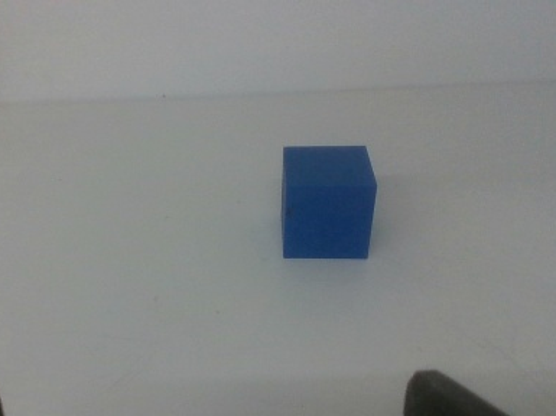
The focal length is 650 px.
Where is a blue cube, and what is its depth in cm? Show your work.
Position in the image: (328, 178)
Edges: (329, 146), (329, 257)
Size in the image = 257 - 146 = 111 px
True size ≈ 6.6 cm
Distance from the camera = focal length × true size / size in the image = 650 × 6.6 / 111 = 38.6 cm
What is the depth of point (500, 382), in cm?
29.5
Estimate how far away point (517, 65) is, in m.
0.586
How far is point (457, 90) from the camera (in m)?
0.591
